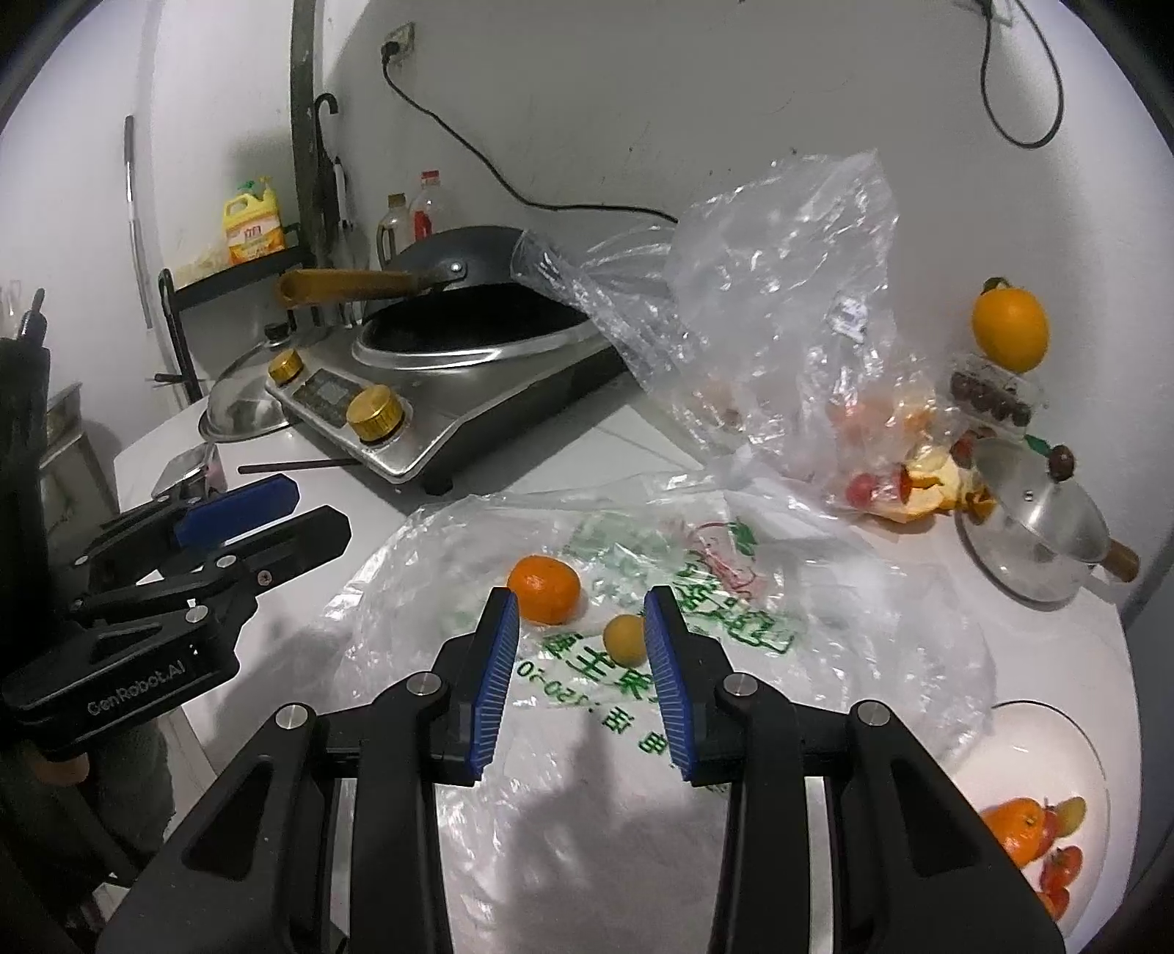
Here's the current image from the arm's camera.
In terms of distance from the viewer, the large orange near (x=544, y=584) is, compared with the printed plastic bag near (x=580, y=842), farther.
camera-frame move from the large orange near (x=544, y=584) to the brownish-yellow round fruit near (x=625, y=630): 43 mm to the right, 22 mm down and 13 mm back
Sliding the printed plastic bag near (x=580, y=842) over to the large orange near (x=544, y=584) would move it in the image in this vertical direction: up.
